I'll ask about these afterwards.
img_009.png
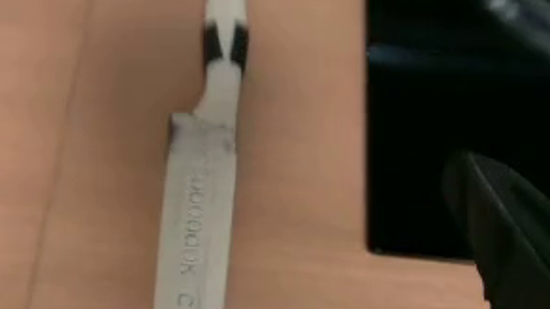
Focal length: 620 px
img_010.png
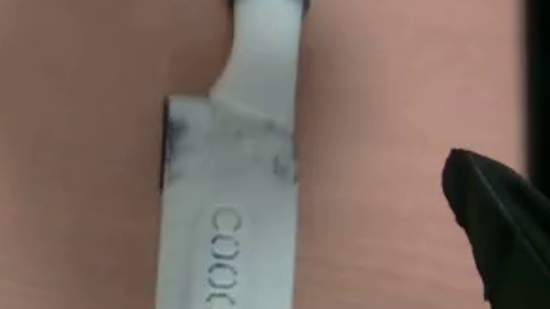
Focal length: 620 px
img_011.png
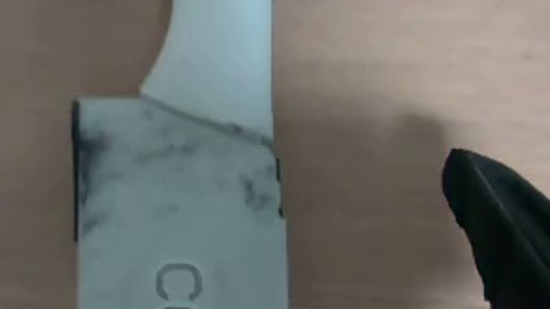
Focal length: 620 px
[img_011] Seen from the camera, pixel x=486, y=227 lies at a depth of 5 in.
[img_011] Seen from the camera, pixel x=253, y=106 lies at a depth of 6 in.
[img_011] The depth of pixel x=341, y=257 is 7 in.
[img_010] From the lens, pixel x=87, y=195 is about 9 in away.
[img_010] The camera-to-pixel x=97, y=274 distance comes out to 8 in.
